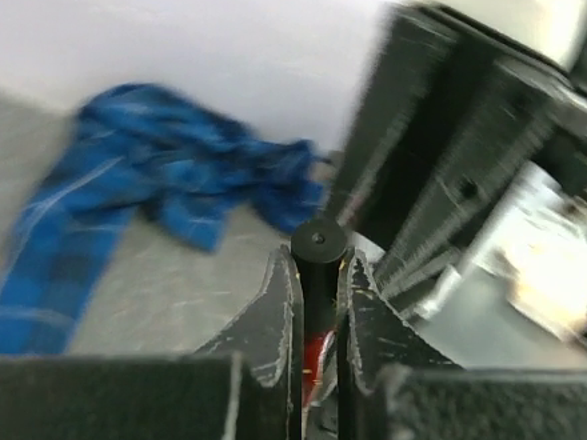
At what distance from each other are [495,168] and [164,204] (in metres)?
0.566

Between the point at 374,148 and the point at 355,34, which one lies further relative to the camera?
the point at 355,34

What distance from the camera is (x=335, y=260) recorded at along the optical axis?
0.127 m

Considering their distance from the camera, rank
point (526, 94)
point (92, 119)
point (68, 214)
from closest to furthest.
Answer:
point (526, 94) → point (68, 214) → point (92, 119)

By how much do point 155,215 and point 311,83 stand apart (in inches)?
11.32

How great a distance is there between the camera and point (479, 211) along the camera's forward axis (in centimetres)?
17.4

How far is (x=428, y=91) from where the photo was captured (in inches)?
6.78

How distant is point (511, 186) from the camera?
0.175 meters

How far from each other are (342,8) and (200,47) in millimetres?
206

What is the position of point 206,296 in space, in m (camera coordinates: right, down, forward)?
(-0.105, 0.093, 0.649)

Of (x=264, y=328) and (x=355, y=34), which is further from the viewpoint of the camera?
(x=355, y=34)

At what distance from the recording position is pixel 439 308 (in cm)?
77.6

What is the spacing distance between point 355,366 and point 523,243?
93.8 centimetres

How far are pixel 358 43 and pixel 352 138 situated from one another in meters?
0.573

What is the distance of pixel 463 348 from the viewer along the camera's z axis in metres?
0.741

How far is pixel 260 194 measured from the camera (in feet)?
2.516

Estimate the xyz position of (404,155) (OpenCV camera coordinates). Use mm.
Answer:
(39, -22, 178)

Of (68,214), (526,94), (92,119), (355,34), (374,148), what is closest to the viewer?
(526,94)

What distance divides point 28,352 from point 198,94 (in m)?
0.443

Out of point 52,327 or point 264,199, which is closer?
point 52,327

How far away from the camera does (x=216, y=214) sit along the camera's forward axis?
0.729 metres

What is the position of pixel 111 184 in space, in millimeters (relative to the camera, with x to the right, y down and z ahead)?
(-215, -43, 635)

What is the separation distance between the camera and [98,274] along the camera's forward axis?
55.7 centimetres
